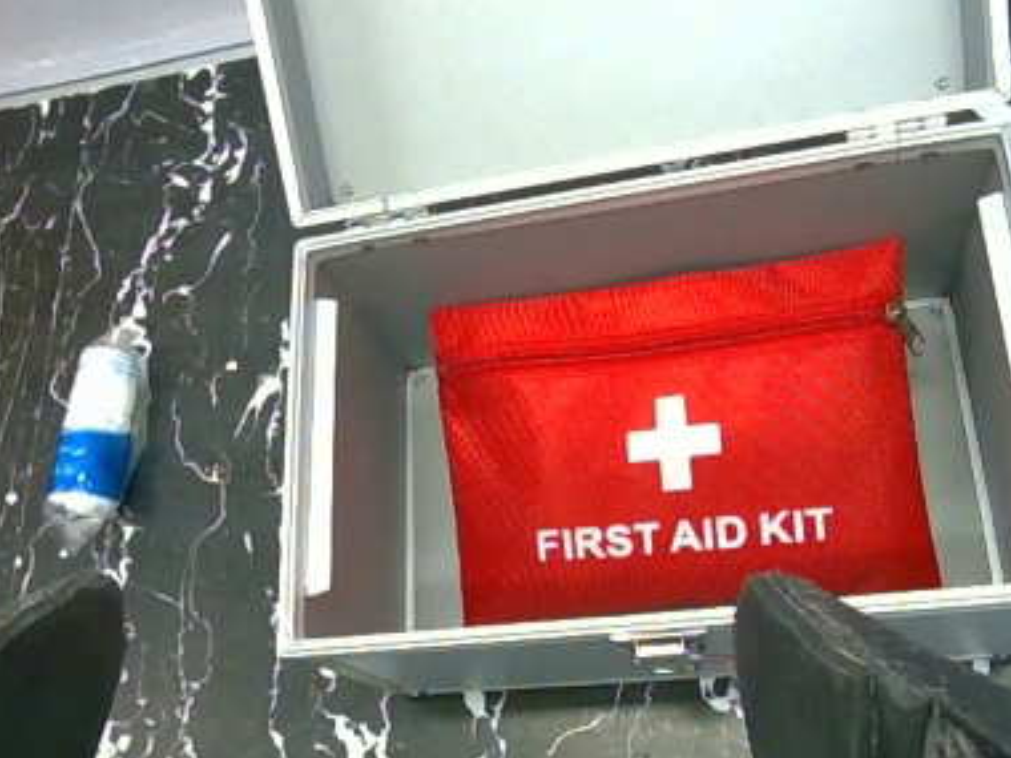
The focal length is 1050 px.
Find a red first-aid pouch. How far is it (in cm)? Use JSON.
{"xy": [674, 437], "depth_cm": 40.7}
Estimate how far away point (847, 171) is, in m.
0.357
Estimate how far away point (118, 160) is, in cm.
60.0
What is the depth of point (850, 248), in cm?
39.8
